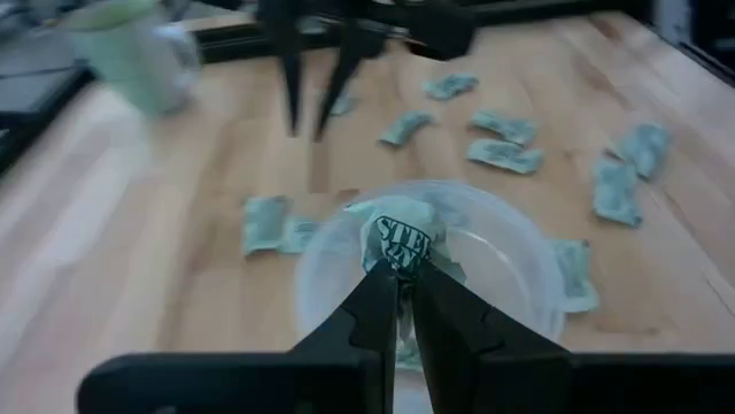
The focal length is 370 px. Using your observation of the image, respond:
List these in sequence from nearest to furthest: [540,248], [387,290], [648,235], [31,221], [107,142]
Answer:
[387,290] → [540,248] → [648,235] → [31,221] → [107,142]

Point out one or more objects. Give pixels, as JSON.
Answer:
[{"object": "clear cup", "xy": [523, 259]}]

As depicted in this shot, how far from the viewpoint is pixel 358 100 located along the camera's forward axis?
0.402m

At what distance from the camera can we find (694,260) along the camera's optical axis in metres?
0.233

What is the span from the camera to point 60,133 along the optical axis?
42.0 cm

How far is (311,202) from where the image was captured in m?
0.305

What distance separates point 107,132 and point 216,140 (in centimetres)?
14.2

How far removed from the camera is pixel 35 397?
0.716 feet

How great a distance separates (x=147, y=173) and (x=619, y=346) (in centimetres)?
39.8

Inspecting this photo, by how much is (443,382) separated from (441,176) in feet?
0.816

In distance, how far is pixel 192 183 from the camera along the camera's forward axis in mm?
337

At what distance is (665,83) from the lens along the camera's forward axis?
1.197 ft

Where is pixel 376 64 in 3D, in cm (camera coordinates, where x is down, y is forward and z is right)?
(-17.8, 45.3, 0.7)

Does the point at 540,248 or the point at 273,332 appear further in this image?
the point at 273,332

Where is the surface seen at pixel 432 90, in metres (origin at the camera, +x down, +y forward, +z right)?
(-0.130, 0.400, 0.066)

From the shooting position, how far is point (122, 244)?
296 millimetres

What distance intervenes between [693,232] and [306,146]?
309 mm

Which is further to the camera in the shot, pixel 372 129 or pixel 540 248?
pixel 372 129
